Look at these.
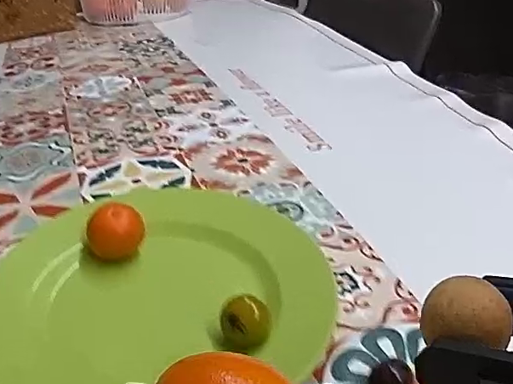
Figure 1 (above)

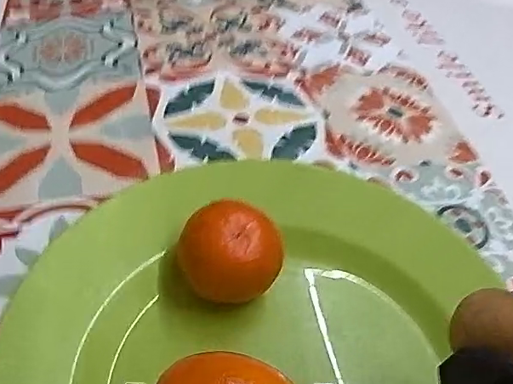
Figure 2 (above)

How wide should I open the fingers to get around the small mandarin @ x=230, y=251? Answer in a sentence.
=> A gripper closing on the small mandarin @ x=230, y=251 needs an opening of about 4.0 cm.
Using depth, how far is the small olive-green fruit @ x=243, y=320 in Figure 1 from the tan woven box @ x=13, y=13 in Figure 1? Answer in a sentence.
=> The distance from the small olive-green fruit @ x=243, y=320 in Figure 1 to the tan woven box @ x=13, y=13 in Figure 1 is 95.1 cm.
